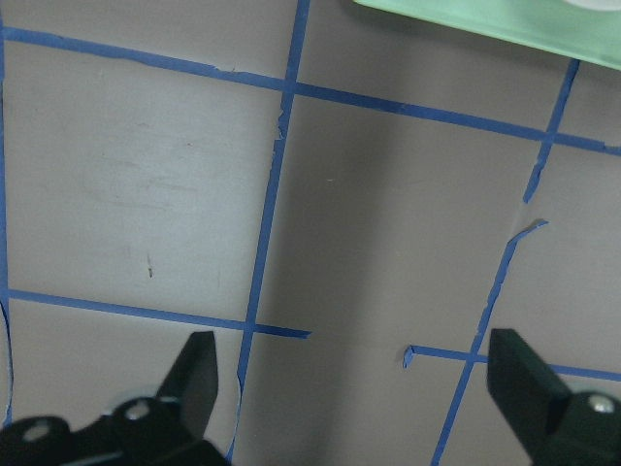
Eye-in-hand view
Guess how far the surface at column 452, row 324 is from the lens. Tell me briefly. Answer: Maybe 47.4 cm.
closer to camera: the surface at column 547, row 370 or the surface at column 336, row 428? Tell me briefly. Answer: The surface at column 547, row 370, it seems.
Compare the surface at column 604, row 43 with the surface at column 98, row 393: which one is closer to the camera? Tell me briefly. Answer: The surface at column 604, row 43 is in front.
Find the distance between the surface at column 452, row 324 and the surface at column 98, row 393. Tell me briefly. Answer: 38.1 cm
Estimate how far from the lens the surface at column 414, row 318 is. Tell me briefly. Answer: Somewhere near 47.0 cm.
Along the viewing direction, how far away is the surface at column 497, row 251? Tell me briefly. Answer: 45.0 cm from the camera.
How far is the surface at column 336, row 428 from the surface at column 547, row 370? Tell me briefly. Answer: It comes to 43.9 cm.
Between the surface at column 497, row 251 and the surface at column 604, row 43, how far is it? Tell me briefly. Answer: It comes to 20.4 cm.
